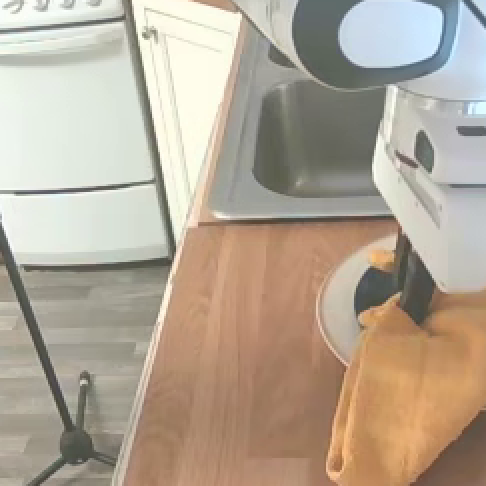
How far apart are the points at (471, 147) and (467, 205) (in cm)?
3.9
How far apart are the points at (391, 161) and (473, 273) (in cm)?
15.5
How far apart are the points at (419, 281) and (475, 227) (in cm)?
12.1
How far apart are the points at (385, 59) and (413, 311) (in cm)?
24.7
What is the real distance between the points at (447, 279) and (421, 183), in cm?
8.9
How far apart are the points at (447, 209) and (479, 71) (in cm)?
9.8
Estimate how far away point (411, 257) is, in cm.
62.9
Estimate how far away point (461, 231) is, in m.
0.52
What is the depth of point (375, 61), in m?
0.49
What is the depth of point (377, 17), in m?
0.48
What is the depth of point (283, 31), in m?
0.51
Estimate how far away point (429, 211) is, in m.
0.57
